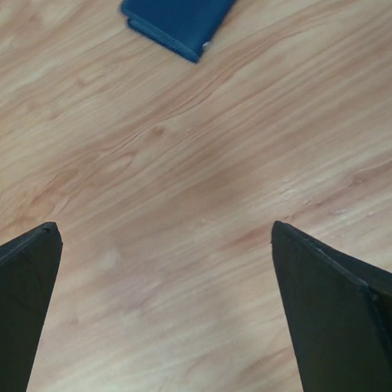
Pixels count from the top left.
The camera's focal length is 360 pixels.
(1) How far off is the holder near column 178, row 18 from the hand's fingertips?
A: 5.2 inches
B: 2.2 inches
C: 3.4 inches
D: 8.1 inches
Solution: D
